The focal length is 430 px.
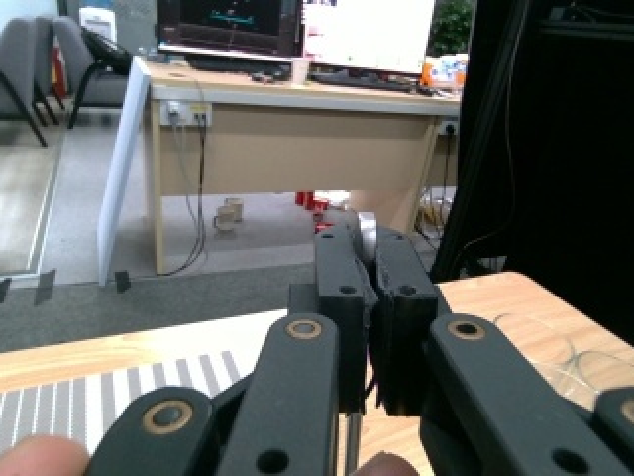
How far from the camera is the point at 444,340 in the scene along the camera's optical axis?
2.77 inches

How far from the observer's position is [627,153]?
119.7cm

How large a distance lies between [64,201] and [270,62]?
1265mm

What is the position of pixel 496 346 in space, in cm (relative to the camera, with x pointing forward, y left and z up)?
(6.8, -2.9, -1.7)

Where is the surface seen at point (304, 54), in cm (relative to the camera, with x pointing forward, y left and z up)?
(199.7, 5.9, 85.3)

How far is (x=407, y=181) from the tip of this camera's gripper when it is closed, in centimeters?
198.2

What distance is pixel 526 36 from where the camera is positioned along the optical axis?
1.34m

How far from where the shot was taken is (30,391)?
1.230 ft

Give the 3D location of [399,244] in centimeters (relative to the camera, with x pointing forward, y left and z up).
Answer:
(10.6, -2.0, -0.2)

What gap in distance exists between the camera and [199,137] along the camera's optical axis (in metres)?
1.51

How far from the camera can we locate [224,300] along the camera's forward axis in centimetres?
161.8

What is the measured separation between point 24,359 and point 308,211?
2102 millimetres

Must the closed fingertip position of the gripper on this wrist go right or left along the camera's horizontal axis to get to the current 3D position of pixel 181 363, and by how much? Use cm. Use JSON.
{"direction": "left", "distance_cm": 14.5}

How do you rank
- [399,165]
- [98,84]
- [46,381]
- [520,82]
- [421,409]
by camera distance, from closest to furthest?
[421,409]
[46,381]
[520,82]
[399,165]
[98,84]

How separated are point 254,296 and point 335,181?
0.60m

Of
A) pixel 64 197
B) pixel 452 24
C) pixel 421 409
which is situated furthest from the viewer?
pixel 452 24

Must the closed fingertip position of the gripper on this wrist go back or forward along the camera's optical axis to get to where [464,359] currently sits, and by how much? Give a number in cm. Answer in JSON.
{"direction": "back", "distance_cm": 4.8}

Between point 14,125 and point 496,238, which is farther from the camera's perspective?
point 14,125

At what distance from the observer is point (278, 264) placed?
1.91m

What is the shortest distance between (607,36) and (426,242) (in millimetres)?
1257

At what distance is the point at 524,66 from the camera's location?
4.522 ft

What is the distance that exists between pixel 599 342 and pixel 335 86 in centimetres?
151.1

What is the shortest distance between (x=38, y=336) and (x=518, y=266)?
1653 mm

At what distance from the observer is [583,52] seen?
1.29 meters

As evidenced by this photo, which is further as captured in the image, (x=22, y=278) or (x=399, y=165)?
(x=399, y=165)

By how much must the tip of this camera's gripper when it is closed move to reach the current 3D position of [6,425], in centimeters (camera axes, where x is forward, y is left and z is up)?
(23.1, 26.0, -14.3)
